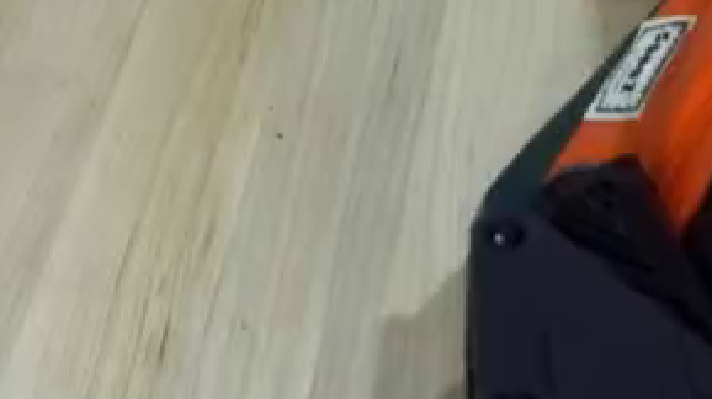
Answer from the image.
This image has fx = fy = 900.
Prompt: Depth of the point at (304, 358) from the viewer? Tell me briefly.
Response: The range from the camera to the point at (304, 358) is 24.7 cm.

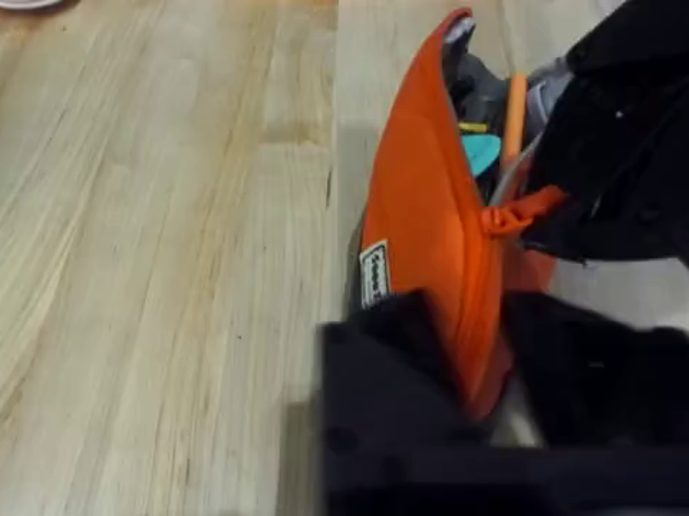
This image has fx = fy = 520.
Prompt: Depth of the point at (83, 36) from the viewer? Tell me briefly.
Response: The range from the camera to the point at (83, 36) is 37.1 cm.

